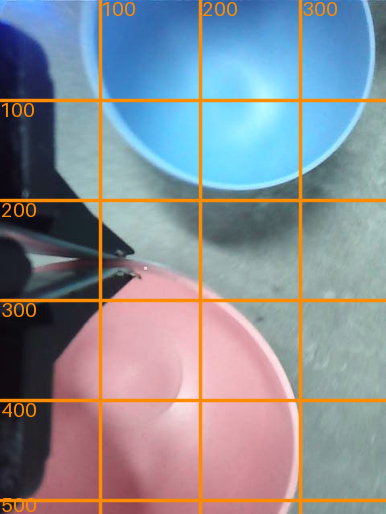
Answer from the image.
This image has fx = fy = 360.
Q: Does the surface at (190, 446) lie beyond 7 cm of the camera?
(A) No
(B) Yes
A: B
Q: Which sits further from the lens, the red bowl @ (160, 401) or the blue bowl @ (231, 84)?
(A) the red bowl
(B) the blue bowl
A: B
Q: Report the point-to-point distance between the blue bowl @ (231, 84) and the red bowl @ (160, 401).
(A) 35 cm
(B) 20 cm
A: B
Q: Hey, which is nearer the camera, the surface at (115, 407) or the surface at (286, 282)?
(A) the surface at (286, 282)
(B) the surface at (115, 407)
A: B
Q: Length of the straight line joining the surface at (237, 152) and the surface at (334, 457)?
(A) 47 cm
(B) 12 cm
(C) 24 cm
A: C
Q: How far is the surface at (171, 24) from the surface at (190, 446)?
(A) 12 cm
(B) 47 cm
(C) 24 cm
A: C
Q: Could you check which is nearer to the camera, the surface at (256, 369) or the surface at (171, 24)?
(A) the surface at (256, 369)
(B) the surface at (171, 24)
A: A
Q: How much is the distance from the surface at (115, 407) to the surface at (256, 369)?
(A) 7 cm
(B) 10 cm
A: A
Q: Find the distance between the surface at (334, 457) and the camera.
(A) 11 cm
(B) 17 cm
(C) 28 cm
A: C
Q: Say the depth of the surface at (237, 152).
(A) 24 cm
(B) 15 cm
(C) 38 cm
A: A
